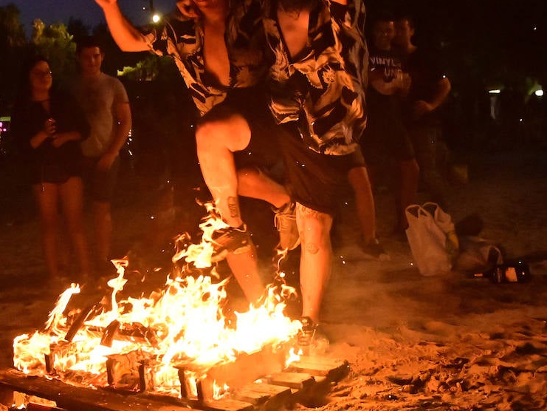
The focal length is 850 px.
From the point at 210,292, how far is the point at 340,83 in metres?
1.19

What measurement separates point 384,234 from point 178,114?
2.45 m

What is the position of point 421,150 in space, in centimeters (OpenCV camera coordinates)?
(126, -47, 733)

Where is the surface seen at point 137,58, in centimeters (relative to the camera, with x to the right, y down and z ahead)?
(-654, -706, 4043)

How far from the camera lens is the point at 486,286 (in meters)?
5.92

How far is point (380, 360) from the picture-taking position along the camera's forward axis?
4.17 metres

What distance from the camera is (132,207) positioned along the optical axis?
13509mm

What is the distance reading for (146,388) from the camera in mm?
3551

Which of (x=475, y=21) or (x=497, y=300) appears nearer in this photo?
(x=497, y=300)

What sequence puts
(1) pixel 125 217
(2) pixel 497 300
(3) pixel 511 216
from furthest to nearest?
(1) pixel 125 217, (3) pixel 511 216, (2) pixel 497 300

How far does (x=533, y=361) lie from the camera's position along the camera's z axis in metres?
3.89

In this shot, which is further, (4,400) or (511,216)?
(511,216)

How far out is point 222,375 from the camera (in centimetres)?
351

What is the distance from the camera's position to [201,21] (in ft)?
14.1

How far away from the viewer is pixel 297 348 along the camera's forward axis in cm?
413

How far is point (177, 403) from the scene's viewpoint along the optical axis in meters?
3.40

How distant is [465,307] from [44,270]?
4040 millimetres

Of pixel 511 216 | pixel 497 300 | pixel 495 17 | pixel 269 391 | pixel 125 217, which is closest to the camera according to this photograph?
pixel 269 391

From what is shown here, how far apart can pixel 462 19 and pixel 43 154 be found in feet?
62.2

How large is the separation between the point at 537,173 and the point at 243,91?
42.7ft

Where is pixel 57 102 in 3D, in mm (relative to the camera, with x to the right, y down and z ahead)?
(-1713, -814, 6627)

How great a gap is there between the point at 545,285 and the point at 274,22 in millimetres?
2872

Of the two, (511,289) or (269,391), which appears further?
(511,289)
